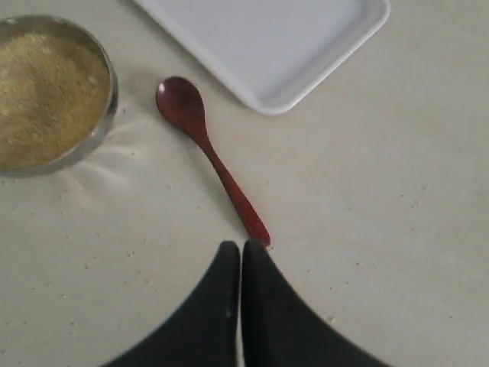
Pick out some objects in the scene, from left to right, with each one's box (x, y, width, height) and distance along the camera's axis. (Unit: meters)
metal bowl: [0, 15, 118, 162]; 0.317 m
white tray: [134, 0, 256, 114]; 0.381 m
red wooden spoon: [156, 76, 114, 169]; 0.348 m

